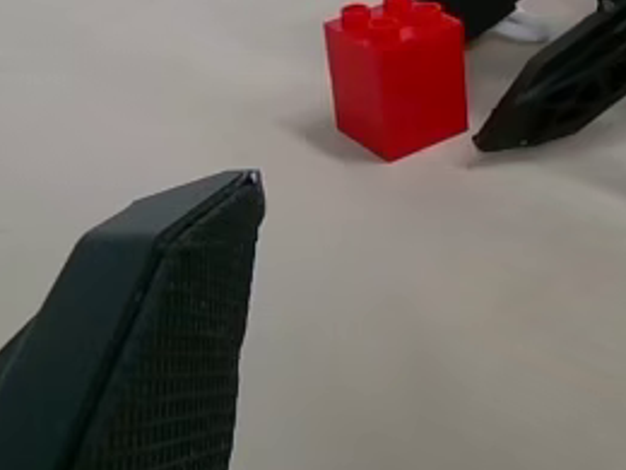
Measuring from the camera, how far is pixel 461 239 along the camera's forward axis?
0.839ft

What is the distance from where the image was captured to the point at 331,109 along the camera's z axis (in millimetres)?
336

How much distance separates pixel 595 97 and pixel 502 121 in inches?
1.17

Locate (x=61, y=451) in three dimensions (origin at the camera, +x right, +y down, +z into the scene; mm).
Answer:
(-15, 13, 62)

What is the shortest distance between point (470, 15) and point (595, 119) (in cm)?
6.9

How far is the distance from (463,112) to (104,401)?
0.821 ft

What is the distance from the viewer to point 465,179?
0.927ft

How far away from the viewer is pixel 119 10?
461mm

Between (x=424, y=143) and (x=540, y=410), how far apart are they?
12.4cm

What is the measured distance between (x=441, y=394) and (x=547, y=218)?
0.244 feet

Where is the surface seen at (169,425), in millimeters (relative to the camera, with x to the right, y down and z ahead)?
(-11, 14, 76)

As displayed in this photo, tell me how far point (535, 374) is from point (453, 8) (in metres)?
0.175

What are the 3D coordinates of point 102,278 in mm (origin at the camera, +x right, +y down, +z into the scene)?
(-16, 3, 76)

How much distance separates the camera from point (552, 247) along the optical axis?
0.245 metres

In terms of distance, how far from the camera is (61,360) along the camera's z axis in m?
0.069

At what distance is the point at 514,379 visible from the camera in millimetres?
207

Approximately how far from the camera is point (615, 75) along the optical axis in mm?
278

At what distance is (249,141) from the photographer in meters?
0.325
